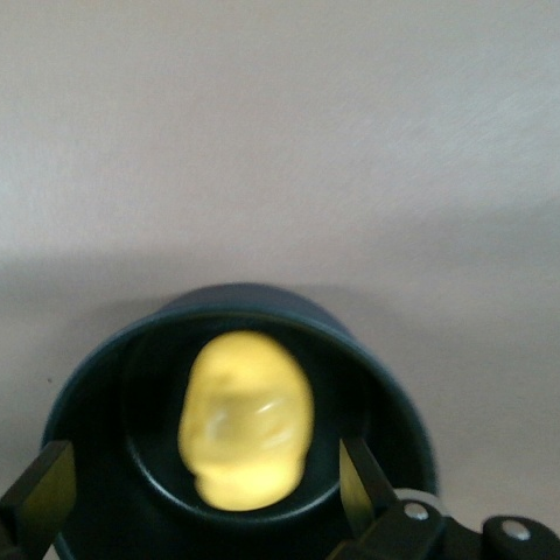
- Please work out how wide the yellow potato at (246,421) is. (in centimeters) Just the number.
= 6.8
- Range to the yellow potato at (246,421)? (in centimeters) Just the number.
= 22.2
